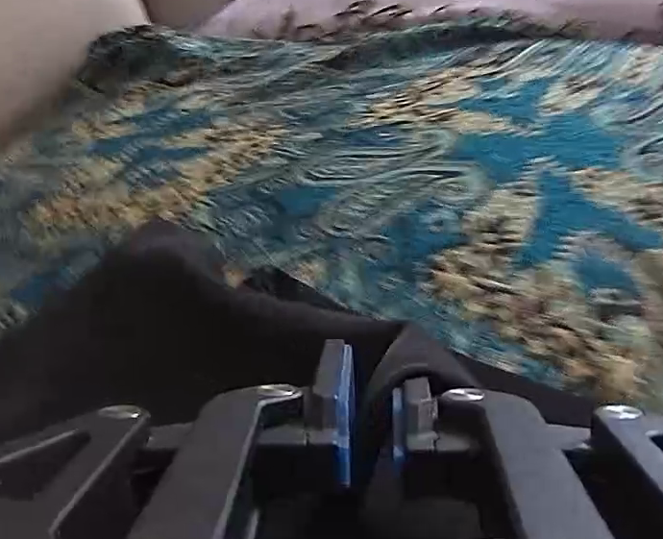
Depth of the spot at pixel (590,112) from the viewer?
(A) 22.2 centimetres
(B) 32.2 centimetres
B
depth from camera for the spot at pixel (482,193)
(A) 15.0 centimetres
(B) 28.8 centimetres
B
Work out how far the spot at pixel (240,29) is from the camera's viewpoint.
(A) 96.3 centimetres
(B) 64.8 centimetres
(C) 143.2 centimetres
B
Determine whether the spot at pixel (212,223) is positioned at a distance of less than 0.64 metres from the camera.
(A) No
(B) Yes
B
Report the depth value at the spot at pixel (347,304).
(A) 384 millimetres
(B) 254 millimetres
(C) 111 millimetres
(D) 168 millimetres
B
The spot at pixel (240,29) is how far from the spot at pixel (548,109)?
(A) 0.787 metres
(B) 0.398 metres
B
